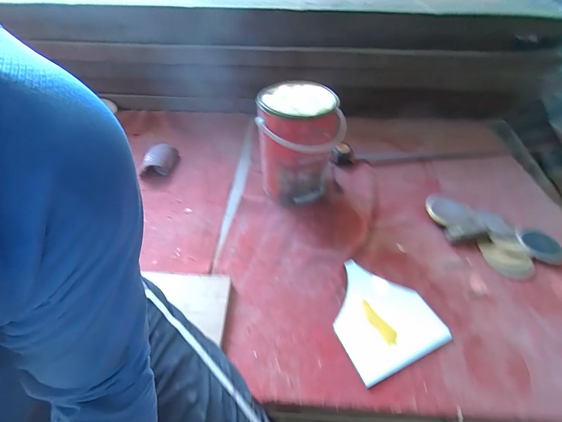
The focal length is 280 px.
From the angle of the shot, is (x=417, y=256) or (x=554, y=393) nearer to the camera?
(x=554, y=393)

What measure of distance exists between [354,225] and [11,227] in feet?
2.049

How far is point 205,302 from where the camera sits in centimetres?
51.1

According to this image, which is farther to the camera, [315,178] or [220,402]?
[315,178]

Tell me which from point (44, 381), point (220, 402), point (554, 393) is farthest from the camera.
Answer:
point (554, 393)

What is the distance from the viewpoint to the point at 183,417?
33.3 centimetres

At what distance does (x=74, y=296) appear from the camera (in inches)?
6.28

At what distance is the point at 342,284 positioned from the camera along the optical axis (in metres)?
0.567

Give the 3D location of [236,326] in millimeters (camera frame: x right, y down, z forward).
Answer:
(-81, 211, 502)

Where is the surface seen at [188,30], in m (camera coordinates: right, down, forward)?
(-0.306, -0.593, 0.907)

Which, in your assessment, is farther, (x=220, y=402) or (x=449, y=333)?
(x=449, y=333)

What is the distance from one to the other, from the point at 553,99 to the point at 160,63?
1.766 m

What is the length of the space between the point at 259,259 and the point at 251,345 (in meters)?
0.180

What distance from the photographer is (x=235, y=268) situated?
0.584 meters

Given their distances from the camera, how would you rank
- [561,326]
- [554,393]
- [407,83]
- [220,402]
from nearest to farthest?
1. [220,402]
2. [554,393]
3. [561,326]
4. [407,83]

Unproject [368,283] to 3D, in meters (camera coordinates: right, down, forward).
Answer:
(0.178, 0.146, 0.557)

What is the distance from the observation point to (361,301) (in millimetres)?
536

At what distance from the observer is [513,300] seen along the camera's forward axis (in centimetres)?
54.2

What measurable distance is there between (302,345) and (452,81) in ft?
3.389

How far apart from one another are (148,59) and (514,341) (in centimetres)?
129.6

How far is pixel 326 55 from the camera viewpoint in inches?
35.63

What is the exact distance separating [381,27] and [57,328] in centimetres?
105.6

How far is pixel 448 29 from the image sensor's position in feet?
2.934
